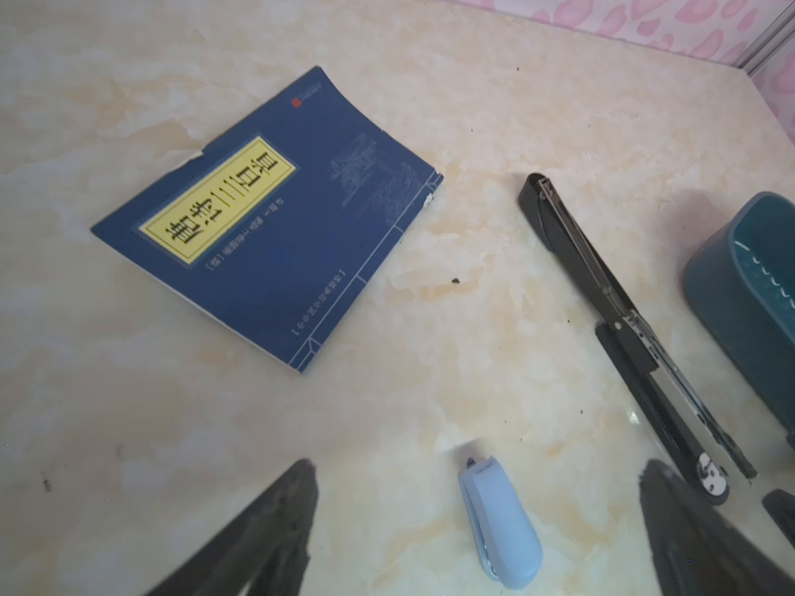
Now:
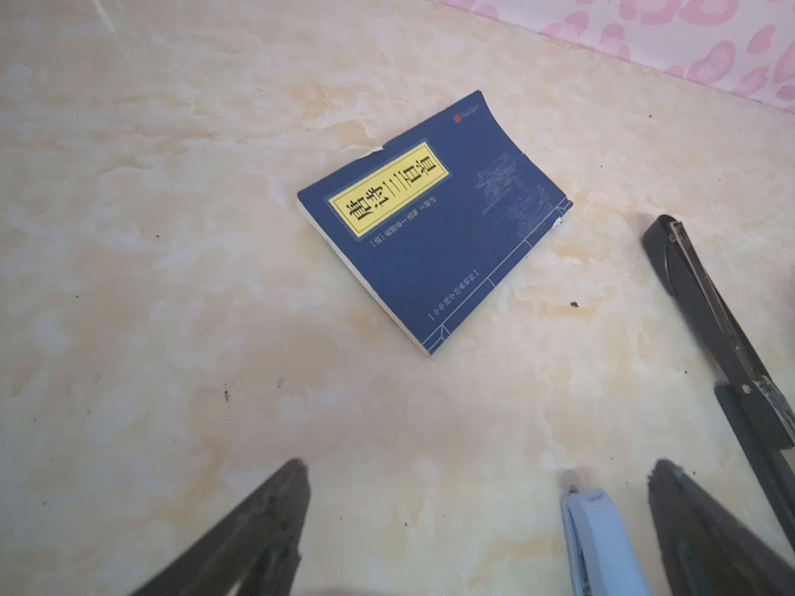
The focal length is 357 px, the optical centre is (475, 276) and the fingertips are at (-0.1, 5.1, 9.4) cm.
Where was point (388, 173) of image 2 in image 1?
[217, 181]
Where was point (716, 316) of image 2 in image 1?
[588, 264]
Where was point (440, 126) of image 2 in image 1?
[275, 114]
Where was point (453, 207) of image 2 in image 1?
[305, 205]
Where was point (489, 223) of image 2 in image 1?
[352, 215]
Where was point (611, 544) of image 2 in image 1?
[500, 505]
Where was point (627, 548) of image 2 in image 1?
[515, 503]
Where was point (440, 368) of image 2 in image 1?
[315, 383]
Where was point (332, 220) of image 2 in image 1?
[149, 250]
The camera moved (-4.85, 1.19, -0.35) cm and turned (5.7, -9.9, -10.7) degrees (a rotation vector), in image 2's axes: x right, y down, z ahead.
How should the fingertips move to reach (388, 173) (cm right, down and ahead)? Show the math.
Same point in image 1: (217, 181)
Lens distortion: small
With the camera's turn undone = (217, 181) rotated by (-5.7, 9.9, 10.7) degrees = (322, 190)
Disparity in x = 322 − 388 = -66 px
Pixels from centre = 322 − 475 = -153 px
Depth = (focal length × move right − pixels from centre × move ahead) ÷ disparity = (357 × (-4.85) − (-153) × (-0.35)) ÷ (-66) = (-1731.45 − 53.55) ÷ (-66) = -1785 ÷ (-66) = 27.0 cm
Right of the camera ≈ -6.6 cm
Down from the camera ≈ -7.3 cm
Offset = (right, down, depth) − fingertips = (-6.6, -7.3, 27.0) − (-0.1, 5.1, 9.4) = (-6.5, -12.4, 17.6) cm
Would closing now pinch that exact spot? no
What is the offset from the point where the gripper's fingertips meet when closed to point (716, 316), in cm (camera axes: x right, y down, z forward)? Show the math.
Same point in image 1: (588, 264)
Lens distortion: small
With the camera's turn undone = (588, 264) rotated by (-5.7, 9.9, 10.7) degrees = (658, 329)
Disparity in x = 658 − 716 = -58 px
Pixels from centre = 658 − 475 = 183 px
Depth = (focal length × move right − pixels from centre × move ahead) ÷ disparity = (357 × (-4.85) − 183 × (-0.35)) ÷ (-58) = (-1731.45 − (-64.05)) ÷ (-58) = -1667.4 ÷ (-58) = 28.7 cm
Right of the camera ≈ 19.4 cm
Down from the camera ≈ 3.0 cm
Offset = (right, down, depth) − fingertips = (19.4, 3.0, 28.7) − (-0.1, 5.1, 9.4) = (19.5, -2.1, 19.3) cm
Would closing now pinch that exact spot? no
